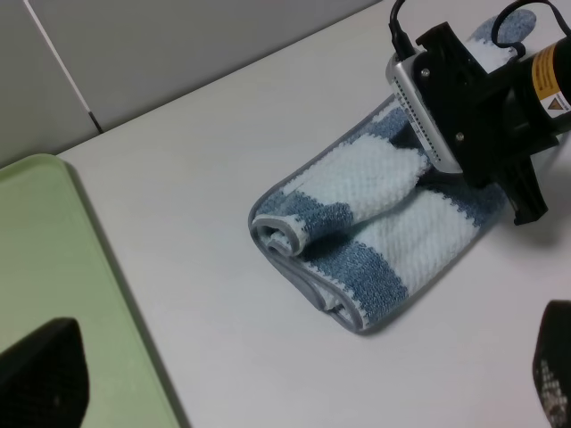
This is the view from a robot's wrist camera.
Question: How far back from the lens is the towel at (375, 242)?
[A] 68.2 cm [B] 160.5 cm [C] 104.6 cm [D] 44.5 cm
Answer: D

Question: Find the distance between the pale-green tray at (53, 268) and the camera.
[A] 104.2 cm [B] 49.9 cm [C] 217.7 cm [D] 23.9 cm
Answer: B

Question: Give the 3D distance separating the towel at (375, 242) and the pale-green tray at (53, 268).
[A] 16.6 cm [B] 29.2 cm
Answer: B

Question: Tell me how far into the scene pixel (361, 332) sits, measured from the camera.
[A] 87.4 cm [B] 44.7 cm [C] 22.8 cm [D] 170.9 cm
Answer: B

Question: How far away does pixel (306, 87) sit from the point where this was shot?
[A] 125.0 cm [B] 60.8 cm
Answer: B

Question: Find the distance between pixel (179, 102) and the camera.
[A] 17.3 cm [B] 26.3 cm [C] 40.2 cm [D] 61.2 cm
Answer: D

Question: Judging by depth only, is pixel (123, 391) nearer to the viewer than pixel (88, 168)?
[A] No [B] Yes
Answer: B

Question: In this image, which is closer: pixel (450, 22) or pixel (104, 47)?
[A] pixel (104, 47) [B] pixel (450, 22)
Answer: A

